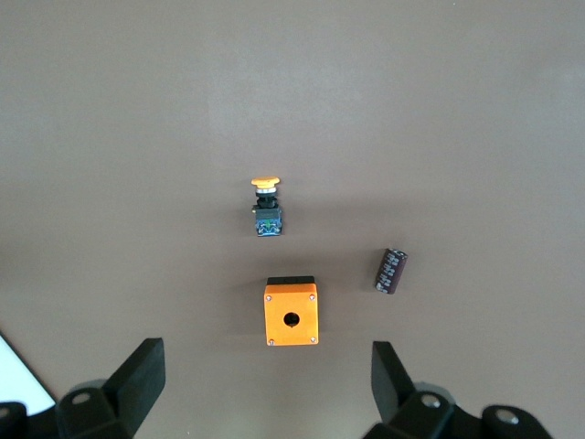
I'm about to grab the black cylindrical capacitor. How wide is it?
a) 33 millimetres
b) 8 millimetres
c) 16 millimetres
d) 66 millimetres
a
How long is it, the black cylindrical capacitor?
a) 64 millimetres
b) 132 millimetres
a
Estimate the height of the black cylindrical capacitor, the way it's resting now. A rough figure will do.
29 millimetres.
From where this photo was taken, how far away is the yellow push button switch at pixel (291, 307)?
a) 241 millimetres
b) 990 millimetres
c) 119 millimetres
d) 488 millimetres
d
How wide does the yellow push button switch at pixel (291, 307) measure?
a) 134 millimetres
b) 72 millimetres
b
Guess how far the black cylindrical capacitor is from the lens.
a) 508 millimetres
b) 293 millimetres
a
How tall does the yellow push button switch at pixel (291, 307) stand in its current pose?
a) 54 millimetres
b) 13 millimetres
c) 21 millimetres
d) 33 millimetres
a
